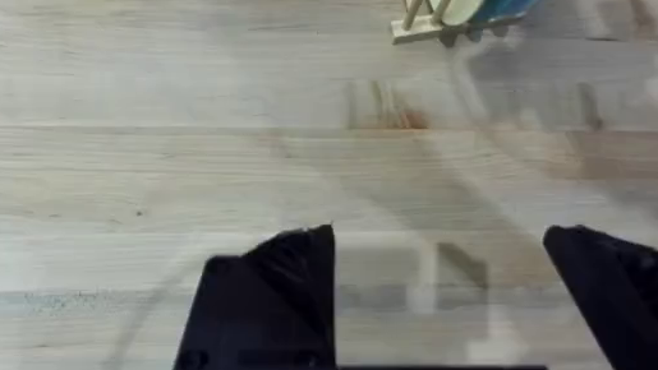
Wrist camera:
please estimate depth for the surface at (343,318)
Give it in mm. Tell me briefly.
Roughly 384 mm.
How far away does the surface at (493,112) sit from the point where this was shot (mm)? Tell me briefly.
426 mm, roughly.
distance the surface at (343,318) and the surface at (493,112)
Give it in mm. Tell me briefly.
Estimated: 229 mm.
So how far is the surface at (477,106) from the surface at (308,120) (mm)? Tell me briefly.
About 155 mm apart.
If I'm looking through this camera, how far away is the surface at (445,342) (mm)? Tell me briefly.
It's 386 mm away.
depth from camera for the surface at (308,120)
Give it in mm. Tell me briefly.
The camera is 415 mm from the surface at (308,120).
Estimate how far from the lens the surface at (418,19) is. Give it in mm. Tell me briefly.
Depth: 427 mm.
